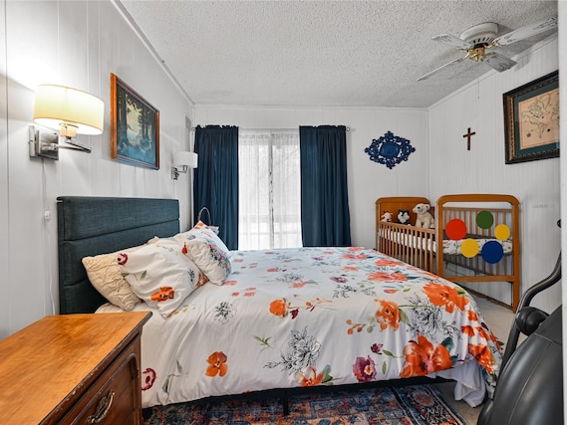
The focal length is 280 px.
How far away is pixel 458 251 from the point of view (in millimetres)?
2650

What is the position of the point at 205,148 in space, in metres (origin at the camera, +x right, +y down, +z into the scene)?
(-1.05, -0.86, 3.80)

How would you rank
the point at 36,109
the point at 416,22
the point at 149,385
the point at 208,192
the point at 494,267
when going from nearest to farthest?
1. the point at 36,109
2. the point at 149,385
3. the point at 416,22
4. the point at 494,267
5. the point at 208,192

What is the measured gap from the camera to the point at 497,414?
1.92ft

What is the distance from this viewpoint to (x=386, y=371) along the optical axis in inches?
58.3

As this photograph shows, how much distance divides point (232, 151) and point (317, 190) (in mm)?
1286

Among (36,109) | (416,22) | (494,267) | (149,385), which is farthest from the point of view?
(494,267)

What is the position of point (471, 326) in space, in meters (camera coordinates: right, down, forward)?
(1.03, 0.63, 1.55)

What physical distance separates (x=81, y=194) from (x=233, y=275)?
1032 millimetres

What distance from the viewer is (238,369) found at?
141cm

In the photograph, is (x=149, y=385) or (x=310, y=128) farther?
(x=310, y=128)

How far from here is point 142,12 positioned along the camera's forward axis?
202cm

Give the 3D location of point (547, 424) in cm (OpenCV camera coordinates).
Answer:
(48, 38, 51)

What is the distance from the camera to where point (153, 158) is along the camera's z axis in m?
2.43

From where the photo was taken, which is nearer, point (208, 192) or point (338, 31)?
point (338, 31)

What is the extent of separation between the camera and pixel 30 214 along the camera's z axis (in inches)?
46.6

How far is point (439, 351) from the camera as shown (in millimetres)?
1506

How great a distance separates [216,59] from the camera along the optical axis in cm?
269

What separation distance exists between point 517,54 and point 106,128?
3.65 m

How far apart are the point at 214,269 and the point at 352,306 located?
864 mm

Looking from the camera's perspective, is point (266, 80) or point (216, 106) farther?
point (216, 106)

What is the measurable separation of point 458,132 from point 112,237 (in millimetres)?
3968

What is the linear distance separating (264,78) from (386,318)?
270cm
